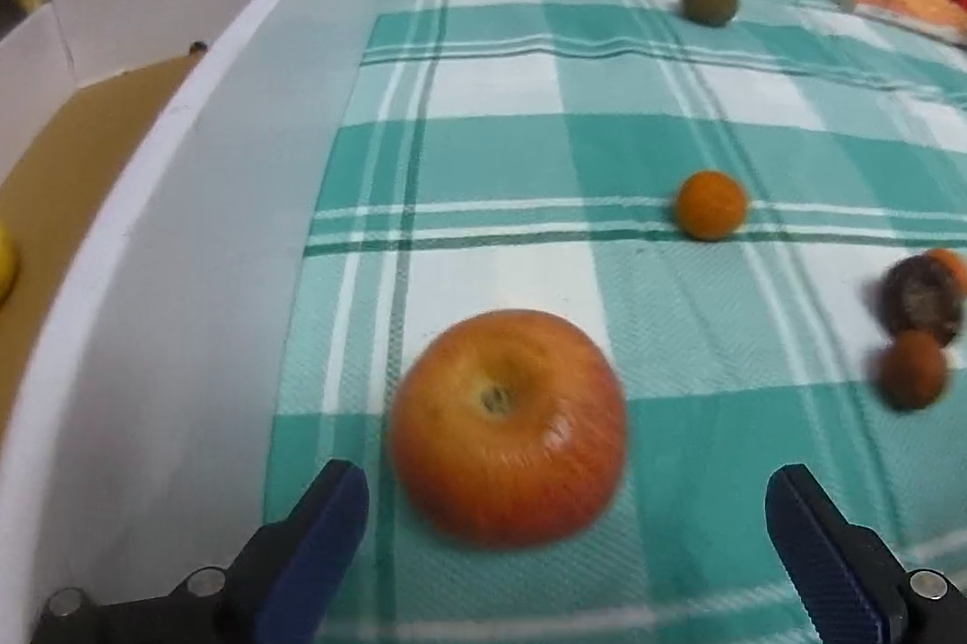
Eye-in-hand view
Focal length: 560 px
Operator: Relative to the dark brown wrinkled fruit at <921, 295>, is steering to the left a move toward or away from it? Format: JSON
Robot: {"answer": "away from"}
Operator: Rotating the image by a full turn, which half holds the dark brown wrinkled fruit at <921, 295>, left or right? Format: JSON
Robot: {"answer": "right"}
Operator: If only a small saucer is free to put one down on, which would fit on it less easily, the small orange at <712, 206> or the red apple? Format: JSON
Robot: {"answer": "the red apple"}
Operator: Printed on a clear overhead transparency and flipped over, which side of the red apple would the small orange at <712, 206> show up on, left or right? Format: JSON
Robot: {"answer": "left"}
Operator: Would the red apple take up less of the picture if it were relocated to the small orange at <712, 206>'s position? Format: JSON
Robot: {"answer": "yes"}
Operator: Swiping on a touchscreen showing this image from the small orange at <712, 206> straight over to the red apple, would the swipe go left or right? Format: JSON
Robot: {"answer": "left"}
